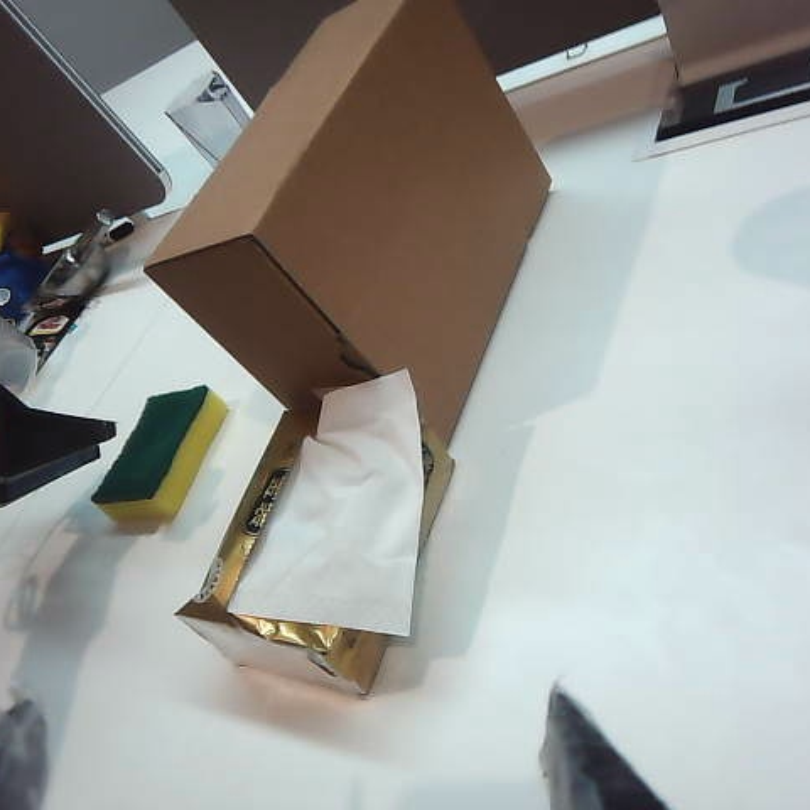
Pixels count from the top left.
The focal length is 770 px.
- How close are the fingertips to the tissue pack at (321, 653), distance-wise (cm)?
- ~25.1 cm
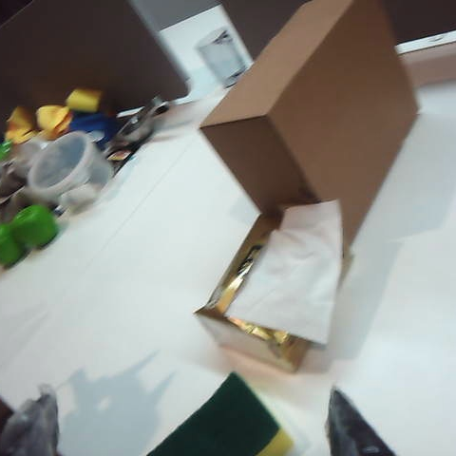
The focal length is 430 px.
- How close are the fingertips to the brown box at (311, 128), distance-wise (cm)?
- ~32.4 cm
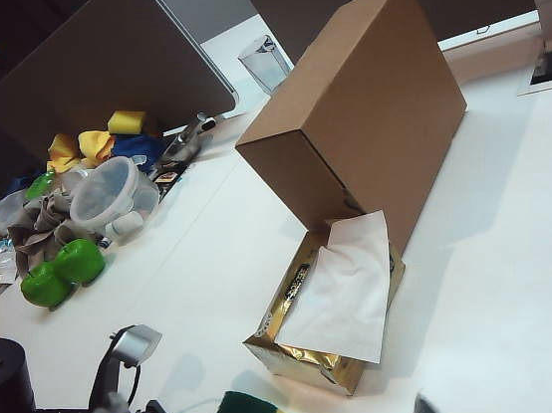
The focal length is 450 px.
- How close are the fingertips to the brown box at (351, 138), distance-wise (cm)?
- ~31.9 cm
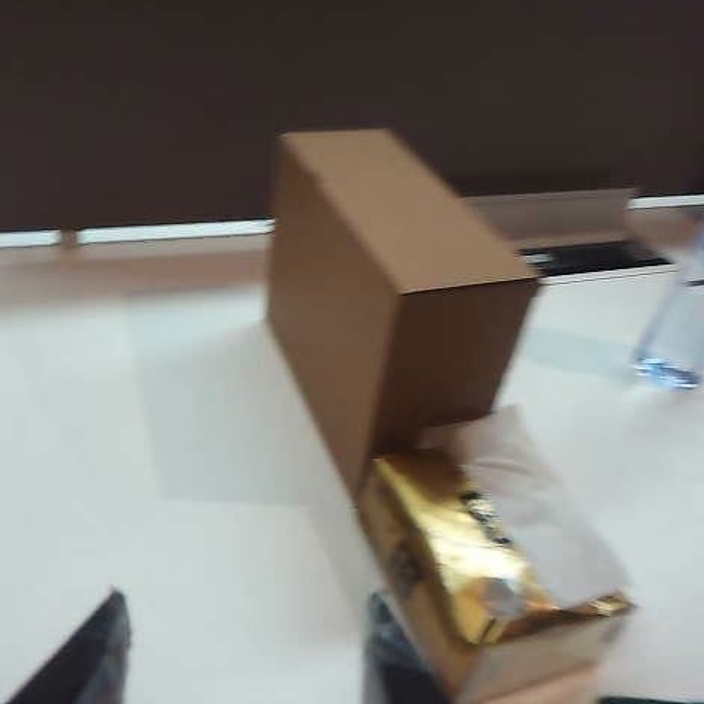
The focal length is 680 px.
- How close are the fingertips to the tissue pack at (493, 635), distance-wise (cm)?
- ~27.8 cm
